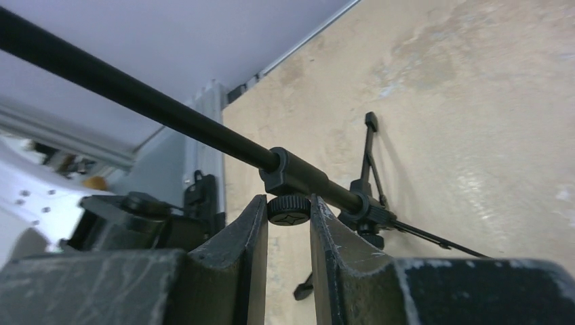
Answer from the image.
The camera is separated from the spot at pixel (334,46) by 39 cm.
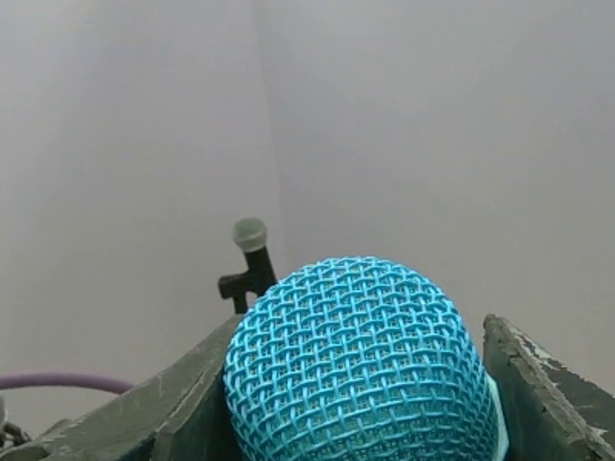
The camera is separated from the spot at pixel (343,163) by 108 cm.
